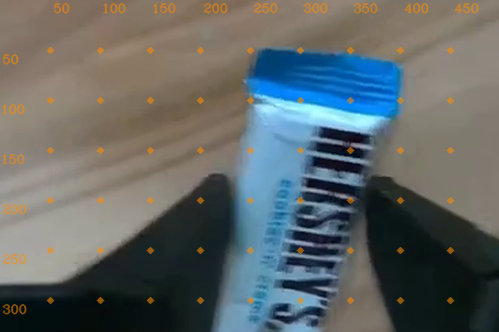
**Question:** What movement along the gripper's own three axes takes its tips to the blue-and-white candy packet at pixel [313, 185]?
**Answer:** Approximately 0.0 cm to the right, 1.1 cm up and 1.6 cm back.

